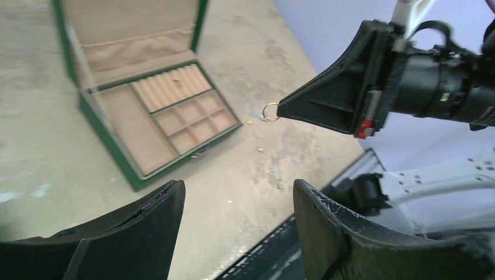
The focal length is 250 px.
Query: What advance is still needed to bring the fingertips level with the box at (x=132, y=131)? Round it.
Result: 0.20 metres.
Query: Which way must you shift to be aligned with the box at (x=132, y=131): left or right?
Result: Left.
